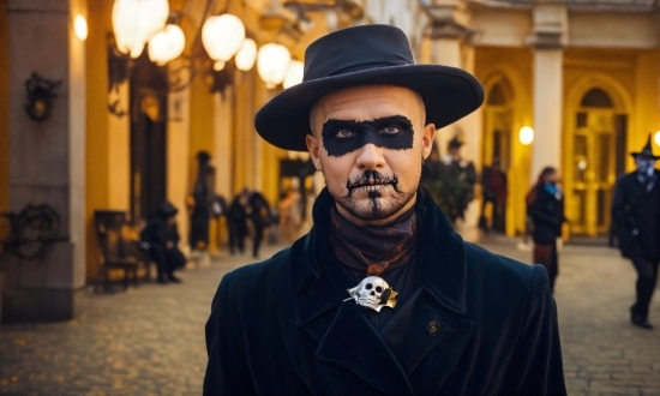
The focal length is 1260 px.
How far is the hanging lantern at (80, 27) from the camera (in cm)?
1292.2
